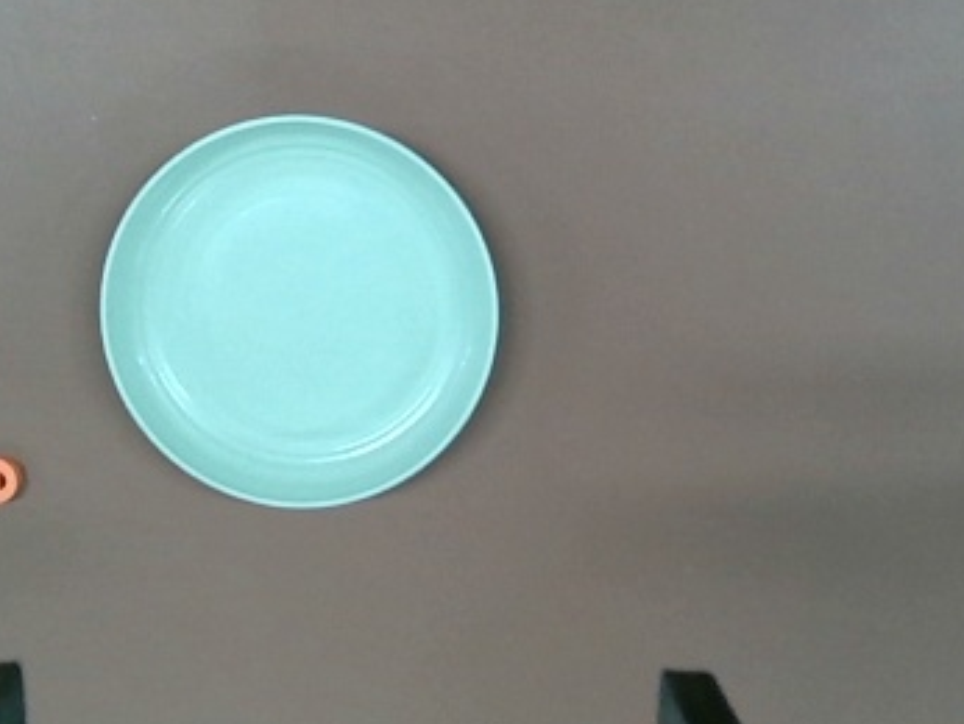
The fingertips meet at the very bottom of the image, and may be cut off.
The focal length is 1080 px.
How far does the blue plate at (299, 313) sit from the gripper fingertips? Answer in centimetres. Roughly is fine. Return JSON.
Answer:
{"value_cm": 40}
